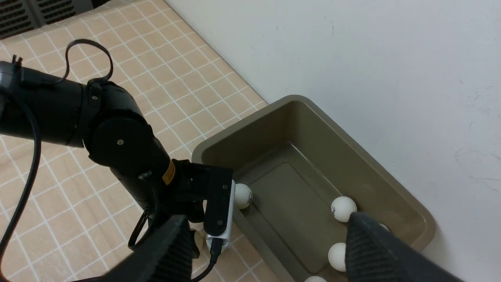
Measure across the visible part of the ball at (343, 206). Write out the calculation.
Real size: about 3.9 cm
Opposite edges: (334, 217), (350, 199)
Apparent size = sqrt((350 - 334)^2 + (217 - 199)^2) = 24 px
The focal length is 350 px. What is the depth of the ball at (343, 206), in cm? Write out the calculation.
Distance from the camera = focal length * real size / apparent size = 350 * 3.9 / 24 = 56.9 cm
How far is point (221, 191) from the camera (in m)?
0.404
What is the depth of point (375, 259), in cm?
9.3
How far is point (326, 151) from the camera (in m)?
0.594
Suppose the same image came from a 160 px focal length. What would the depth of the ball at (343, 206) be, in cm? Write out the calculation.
Distance from the camera = focal length * real size / apparent size = 160 * 3.9 / 24 = 26.0 cm
